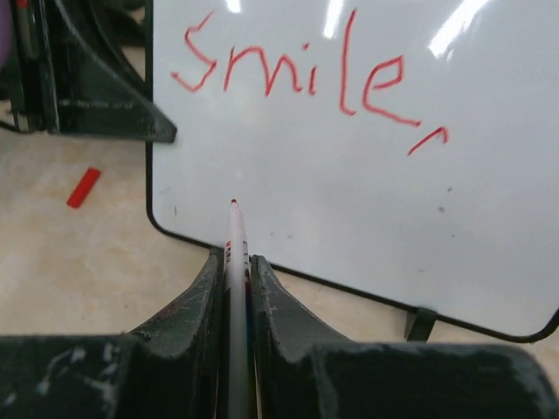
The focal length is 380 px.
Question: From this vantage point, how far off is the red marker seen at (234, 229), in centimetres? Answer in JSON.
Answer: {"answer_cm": 17.2}

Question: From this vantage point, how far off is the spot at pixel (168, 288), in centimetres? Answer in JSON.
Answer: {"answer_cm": 30.8}

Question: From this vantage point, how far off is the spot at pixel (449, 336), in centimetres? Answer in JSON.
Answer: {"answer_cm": 29.6}

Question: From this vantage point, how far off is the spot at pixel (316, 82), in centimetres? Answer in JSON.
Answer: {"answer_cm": 22.9}

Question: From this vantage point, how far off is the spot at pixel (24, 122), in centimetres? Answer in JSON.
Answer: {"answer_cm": 23.5}

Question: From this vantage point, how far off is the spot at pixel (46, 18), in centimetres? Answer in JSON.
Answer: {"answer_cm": 22.2}

